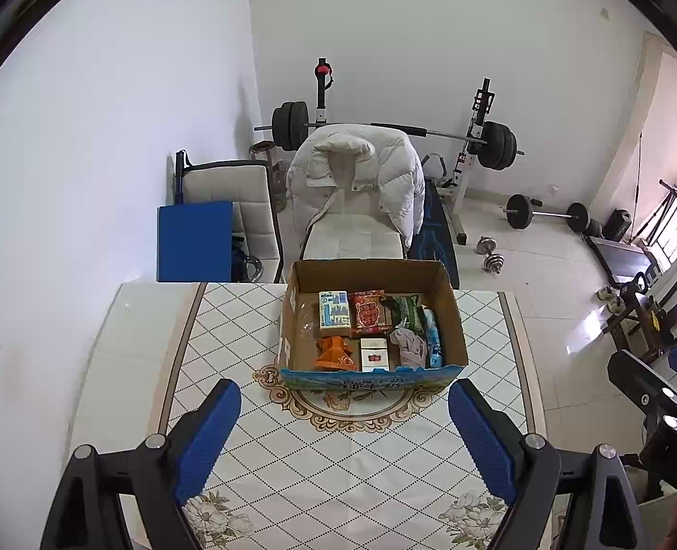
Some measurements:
[INFO] the small white-red box at column 374, row 355 distance from lens: 57.3 cm
[INFO] depth reading for the cardboard box at column 454, row 326: 53.1 cm
[INFO] viewer distance to the spot at column 227, row 325: 63.8 cm
[INFO] the patterned table at column 341, row 460 camera range: 44.8 cm
[INFO] straight-line distance the white puffy jacket at column 359, row 179 to the small white-red box at column 374, row 355: 86.4 cm
[INFO] farther from camera (the grey cloth at column 409, row 347 vs the white puffy jacket at column 359, row 179): The white puffy jacket
